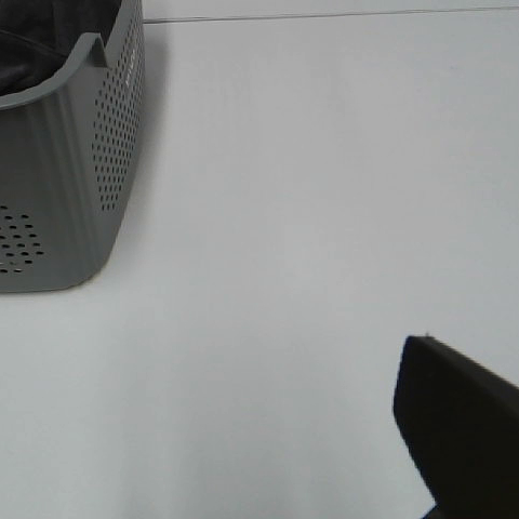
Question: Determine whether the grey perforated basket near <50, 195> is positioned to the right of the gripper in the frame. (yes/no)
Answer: no

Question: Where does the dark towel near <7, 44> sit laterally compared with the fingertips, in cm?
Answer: left 14.1

